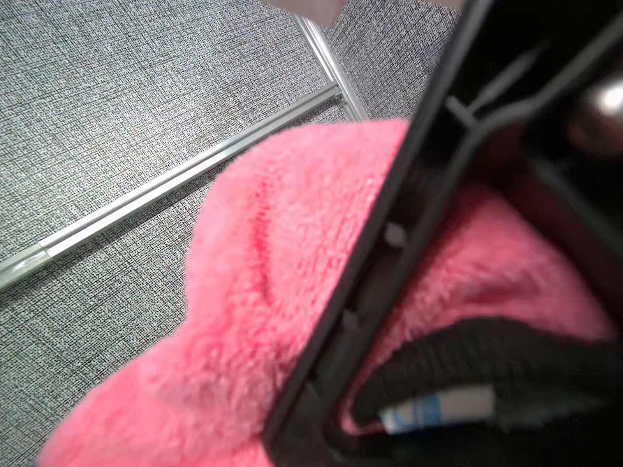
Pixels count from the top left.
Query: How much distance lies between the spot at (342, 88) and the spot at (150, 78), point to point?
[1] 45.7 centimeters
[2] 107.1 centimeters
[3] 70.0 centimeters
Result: [1] 45.7 centimeters
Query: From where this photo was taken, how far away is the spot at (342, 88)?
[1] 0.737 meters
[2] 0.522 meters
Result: [1] 0.737 meters
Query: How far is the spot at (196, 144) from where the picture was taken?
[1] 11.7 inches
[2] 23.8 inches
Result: [2] 23.8 inches
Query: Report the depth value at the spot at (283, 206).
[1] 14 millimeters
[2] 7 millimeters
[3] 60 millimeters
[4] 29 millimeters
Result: [3] 60 millimeters
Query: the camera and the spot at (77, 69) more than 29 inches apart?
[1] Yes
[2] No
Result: [2] No
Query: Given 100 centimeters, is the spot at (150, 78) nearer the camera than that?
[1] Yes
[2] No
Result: [1] Yes
